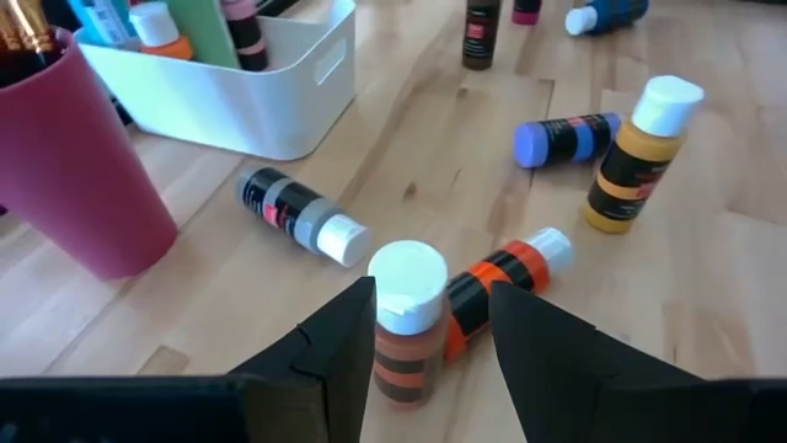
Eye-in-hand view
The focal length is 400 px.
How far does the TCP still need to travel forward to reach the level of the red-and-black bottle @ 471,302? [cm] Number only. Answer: 7.9
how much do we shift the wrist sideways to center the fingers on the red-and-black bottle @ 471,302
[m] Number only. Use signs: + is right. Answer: 0.027
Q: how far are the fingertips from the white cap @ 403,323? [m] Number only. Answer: 0.030
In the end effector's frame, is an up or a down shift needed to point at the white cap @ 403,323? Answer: down
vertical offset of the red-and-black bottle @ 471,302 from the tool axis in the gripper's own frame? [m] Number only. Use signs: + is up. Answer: -0.049
